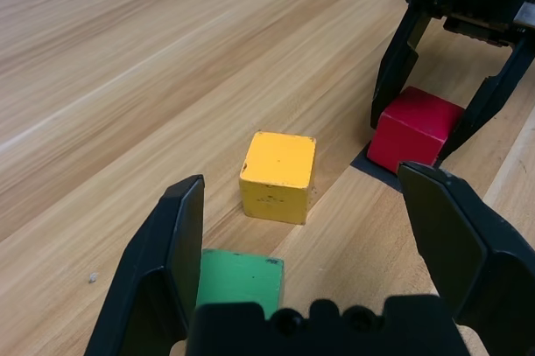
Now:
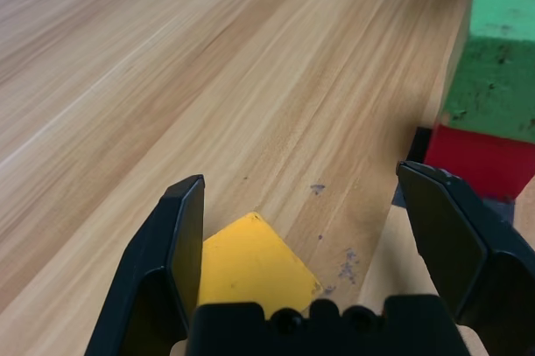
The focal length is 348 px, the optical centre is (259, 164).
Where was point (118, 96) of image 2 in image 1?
[183, 59]
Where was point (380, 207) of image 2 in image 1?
[341, 166]
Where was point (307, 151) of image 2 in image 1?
[305, 122]
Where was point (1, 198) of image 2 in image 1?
[94, 112]
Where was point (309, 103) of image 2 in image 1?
[317, 91]
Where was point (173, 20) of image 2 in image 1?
[235, 9]
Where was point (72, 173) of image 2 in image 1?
[142, 106]
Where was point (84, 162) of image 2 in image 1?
[152, 100]
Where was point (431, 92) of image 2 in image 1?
hidden
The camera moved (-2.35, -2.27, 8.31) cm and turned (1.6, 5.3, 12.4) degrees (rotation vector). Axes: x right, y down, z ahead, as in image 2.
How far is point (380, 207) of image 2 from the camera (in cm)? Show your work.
Same point in image 1: (341, 166)
Lens distortion: small
With the camera's turn undone = (341, 166) rotated by (-1.6, -5.3, -12.4) degrees = (307, 162)
Disparity in x = 307 − 380 = -73 px
Pixels from centre = 307 − 259 = 48 px
Depth = (focal length × move right − pixels from centre × move ahead) / disparity = (348 × (-2.35) − 48 × 8.31) / (-73) = (-817.8 − 398.88) / (-73) = -1216.68 / (-73) = 16.7 cm
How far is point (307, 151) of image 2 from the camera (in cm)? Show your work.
Same point in image 1: (305, 122)
Lens distortion: small
With the camera's turn undone = (305, 122) rotated by (-1.6, -5.3, -12.4) degrees = (264, 127)
Disparity in x = 264 − 307 = -43 px
Pixels from centre = 264 − 259 = 5 px
Depth = (focal length × move right − pixels from centre × move ahead) / disparity = (348 × (-2.35) − 5 × 8.31) / (-43) = (-817.8 − 41.55) / (-43) = -859.35 / (-43) = 20.0 cm
